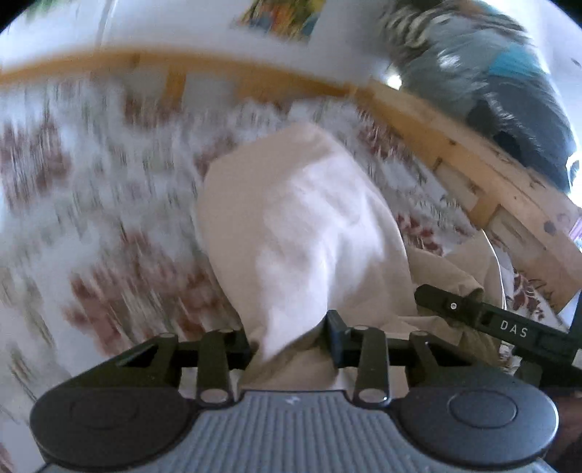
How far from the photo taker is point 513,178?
0.427m

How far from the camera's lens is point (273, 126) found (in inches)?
21.20

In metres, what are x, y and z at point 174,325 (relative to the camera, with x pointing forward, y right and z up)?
(0.217, -0.106, -0.063)

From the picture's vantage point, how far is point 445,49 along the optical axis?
0.410m

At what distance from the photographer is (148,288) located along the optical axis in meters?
0.234

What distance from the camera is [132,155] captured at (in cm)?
38.1

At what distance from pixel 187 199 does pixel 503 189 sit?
60.9 cm

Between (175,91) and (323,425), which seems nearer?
(323,425)

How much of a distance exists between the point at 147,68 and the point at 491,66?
2.432 ft

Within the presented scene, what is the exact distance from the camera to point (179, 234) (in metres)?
0.295

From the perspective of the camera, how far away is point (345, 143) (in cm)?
53.4

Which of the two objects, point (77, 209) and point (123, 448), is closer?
point (123, 448)

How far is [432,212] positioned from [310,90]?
18.29 inches

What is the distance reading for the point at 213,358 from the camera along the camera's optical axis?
3.07 inches

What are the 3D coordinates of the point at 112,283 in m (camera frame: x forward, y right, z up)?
(0.220, -0.178, -0.029)

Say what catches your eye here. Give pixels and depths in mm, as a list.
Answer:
- floral bed [91, 218]: 267 mm

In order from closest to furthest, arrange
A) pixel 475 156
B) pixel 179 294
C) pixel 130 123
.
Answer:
pixel 179 294
pixel 130 123
pixel 475 156

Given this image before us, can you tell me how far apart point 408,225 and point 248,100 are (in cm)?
48.2
